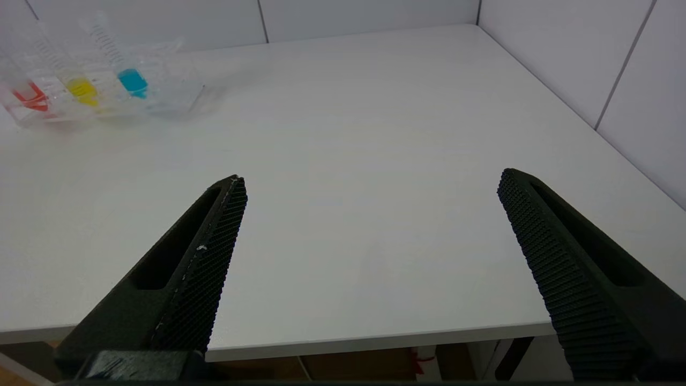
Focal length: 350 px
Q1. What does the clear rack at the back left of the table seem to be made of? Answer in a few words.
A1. Clear plastic

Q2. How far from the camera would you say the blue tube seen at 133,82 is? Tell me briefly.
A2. Around 0.473 m.

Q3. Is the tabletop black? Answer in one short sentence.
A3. No, the tabletop is white.

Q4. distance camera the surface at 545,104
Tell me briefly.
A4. Approximately 0.448 m.

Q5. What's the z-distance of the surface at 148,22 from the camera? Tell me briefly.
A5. Close to 0.667 m.

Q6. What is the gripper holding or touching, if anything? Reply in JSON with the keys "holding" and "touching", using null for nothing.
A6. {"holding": null, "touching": null}

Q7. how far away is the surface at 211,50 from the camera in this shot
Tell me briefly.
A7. Roughly 0.704 m from the viewpoint.

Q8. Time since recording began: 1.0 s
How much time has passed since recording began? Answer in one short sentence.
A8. 1.0 s has passed since recording began.

